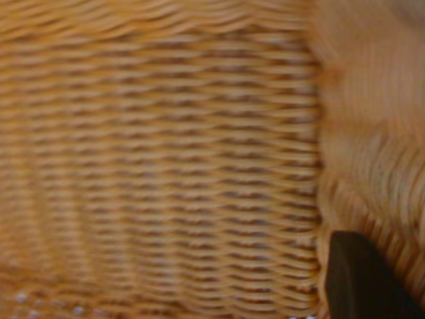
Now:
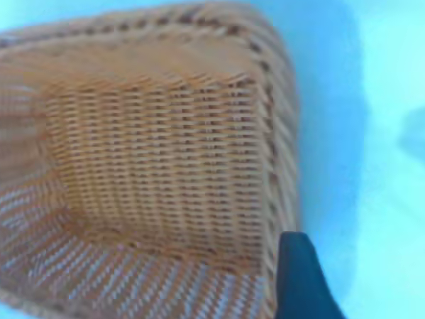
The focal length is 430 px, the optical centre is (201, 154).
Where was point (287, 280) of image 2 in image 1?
on the gripper
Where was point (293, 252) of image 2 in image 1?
on the gripper
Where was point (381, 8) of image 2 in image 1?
out of view
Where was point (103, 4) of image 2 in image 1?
out of view
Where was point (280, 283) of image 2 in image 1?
on the gripper
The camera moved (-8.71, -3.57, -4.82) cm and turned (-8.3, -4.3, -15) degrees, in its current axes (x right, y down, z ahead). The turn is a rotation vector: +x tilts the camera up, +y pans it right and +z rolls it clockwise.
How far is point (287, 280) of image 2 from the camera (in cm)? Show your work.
Same point in image 1: it moves with the camera, so can't triangulate
Depth by eye ≈ 9.6 cm
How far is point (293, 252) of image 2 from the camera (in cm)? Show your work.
Same point in image 1: it moves with the camera, so can't triangulate
Depth by eye ≈ 10.8 cm
